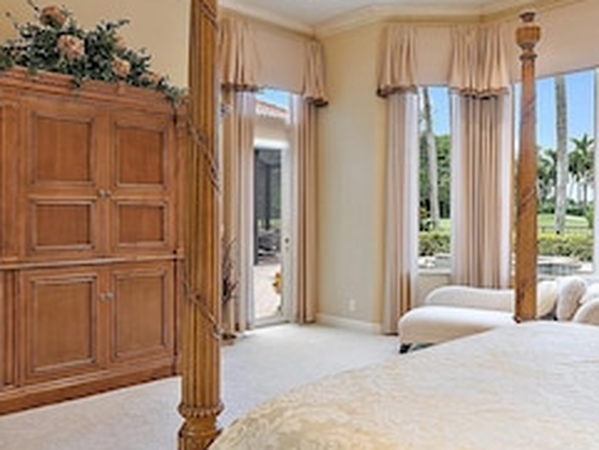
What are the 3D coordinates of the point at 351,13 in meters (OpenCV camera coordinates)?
(0.53, -2.16, 6.09)

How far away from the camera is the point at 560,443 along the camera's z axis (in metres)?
1.31

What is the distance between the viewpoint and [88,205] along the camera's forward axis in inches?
155

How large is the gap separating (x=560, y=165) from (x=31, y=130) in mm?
4656

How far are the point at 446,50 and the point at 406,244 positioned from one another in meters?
1.95

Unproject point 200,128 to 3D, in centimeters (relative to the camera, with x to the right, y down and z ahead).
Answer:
(-27, -27, 164)

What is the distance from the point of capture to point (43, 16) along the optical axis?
386cm

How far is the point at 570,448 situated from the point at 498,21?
529 centimetres

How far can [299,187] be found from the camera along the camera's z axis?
6457 millimetres

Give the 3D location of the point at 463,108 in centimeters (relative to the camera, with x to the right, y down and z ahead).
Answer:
(163, -117, 598)

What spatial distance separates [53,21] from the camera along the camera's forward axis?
3.86 metres

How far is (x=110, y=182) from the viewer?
160 inches

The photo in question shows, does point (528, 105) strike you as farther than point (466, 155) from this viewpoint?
No

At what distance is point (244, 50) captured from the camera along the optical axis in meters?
5.63

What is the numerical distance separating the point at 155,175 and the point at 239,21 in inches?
84.1

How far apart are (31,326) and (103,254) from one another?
0.64 metres

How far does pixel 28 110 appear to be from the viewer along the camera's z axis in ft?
12.0

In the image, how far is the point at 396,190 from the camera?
5999 millimetres

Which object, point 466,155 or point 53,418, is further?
point 466,155

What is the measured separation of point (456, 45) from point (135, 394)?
4.32 meters
